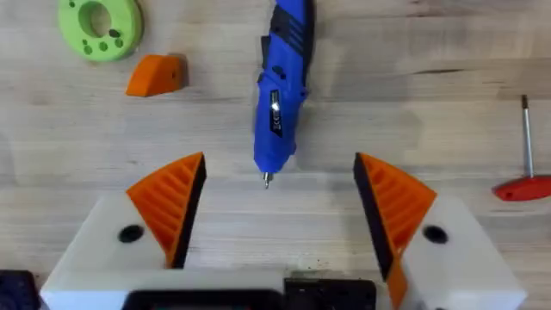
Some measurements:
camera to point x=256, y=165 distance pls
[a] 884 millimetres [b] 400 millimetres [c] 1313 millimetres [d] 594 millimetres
[b] 400 millimetres
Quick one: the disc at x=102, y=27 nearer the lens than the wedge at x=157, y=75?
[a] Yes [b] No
[b] No
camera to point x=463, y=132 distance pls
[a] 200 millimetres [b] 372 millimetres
[b] 372 millimetres
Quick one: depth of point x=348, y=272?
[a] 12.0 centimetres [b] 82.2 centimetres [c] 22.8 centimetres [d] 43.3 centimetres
[d] 43.3 centimetres
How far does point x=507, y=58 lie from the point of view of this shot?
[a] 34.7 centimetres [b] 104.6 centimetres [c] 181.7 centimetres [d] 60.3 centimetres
[a] 34.7 centimetres
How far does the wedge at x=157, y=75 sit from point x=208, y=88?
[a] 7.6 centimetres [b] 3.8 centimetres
[a] 7.6 centimetres
